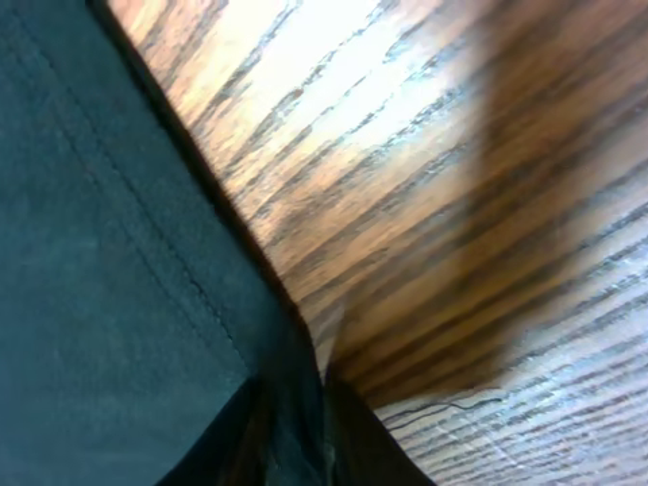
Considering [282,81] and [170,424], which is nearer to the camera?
[282,81]

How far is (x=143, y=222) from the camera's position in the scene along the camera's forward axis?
0.260 ft

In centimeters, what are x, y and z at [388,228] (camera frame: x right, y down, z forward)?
(1.1, -0.2, 7.4)

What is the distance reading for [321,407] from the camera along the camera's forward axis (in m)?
0.09

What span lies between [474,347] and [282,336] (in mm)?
35

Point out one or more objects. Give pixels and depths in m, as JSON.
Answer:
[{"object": "shirt", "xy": [31, 203], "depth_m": 0.083}]

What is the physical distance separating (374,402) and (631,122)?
0.07 m

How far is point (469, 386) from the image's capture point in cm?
8.3

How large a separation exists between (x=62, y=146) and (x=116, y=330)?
4.1 centimetres

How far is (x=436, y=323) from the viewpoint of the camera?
7.9cm

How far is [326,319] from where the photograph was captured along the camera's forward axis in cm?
8.5

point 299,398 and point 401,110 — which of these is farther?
point 299,398

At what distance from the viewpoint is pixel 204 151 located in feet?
0.24

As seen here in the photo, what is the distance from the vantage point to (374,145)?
0.07 m

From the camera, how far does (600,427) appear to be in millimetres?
79

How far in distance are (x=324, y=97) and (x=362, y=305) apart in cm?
3.8

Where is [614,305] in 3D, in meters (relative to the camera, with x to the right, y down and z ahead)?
(0.045, 0.010, 0.070)

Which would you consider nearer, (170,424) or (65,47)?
(65,47)
